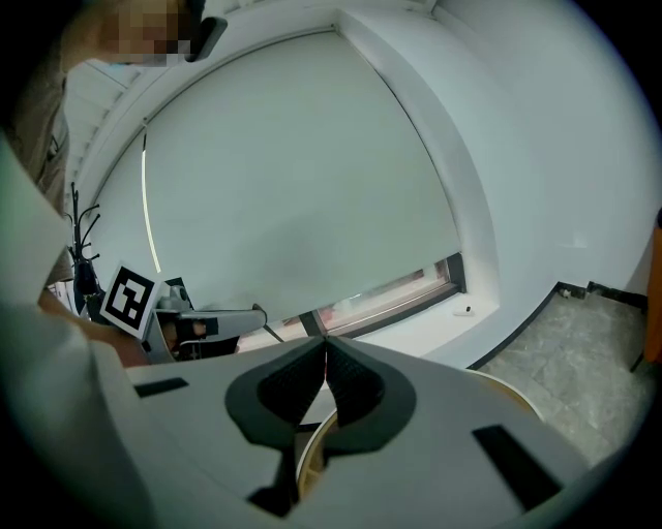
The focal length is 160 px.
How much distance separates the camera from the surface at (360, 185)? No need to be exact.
65 centimetres
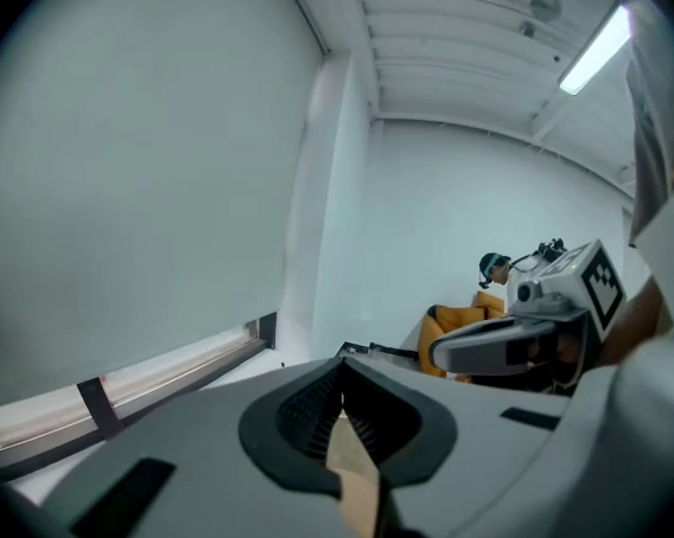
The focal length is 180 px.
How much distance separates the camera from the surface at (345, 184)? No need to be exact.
119 centimetres
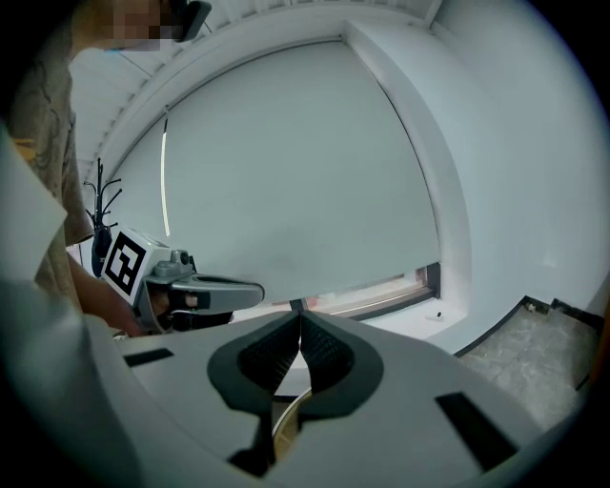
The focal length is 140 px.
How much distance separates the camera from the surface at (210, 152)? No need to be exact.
74 centimetres
